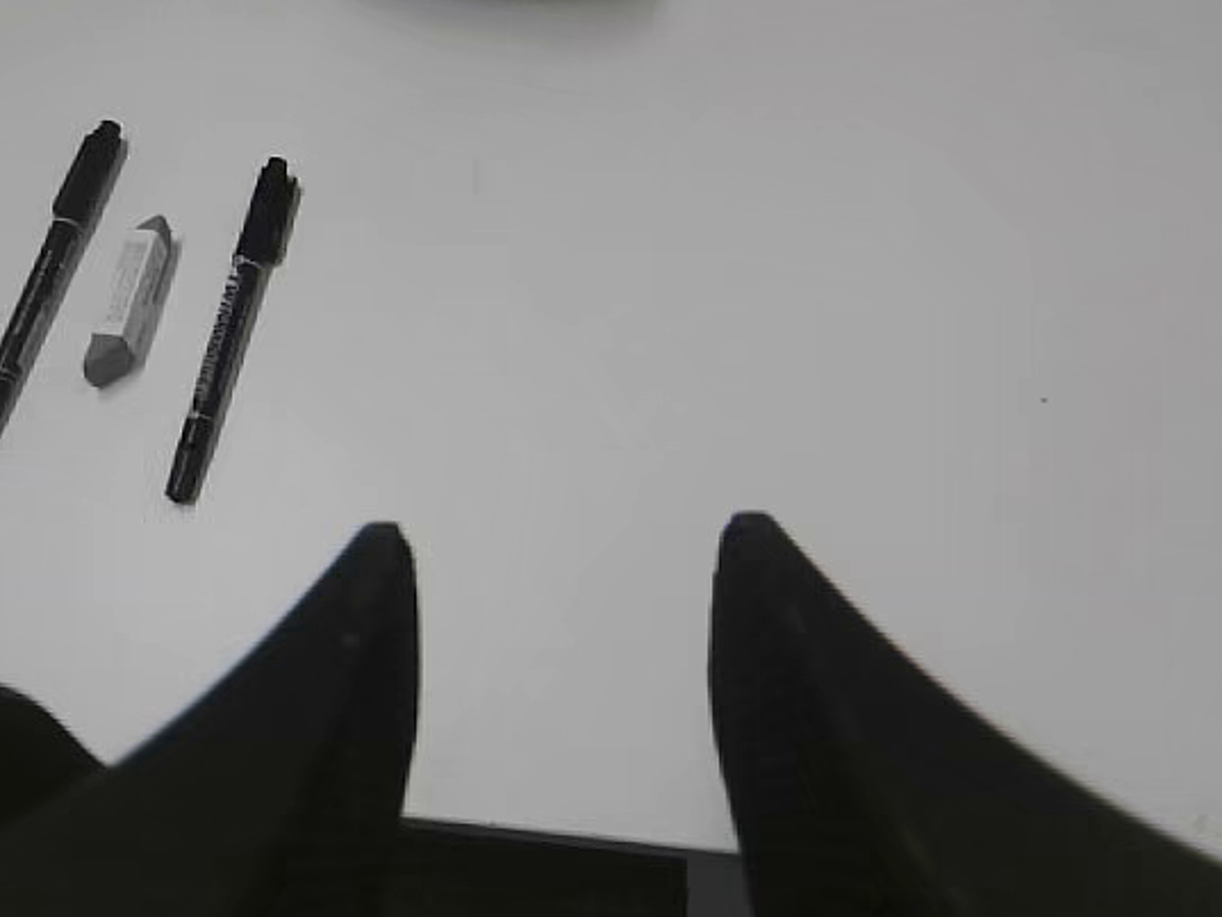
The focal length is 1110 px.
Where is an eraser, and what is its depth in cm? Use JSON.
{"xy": [119, 340], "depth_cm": 36.6}
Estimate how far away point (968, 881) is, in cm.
6.1
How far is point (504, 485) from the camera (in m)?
0.362
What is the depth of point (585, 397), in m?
0.381
